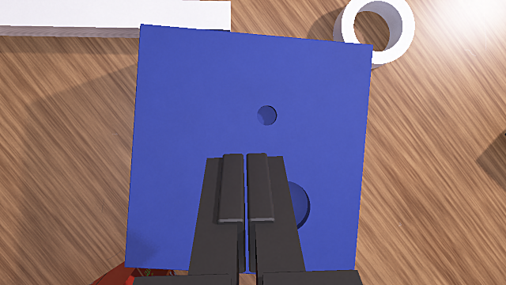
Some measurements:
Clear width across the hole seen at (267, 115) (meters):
0.010 m
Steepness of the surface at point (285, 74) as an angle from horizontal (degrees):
0°
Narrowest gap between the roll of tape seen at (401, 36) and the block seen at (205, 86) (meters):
0.007 m
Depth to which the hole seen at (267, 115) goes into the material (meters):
0.005 m
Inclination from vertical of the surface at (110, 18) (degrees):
90°
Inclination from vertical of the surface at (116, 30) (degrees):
1°
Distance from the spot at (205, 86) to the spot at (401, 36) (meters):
0.134 m
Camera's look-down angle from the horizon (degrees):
86°
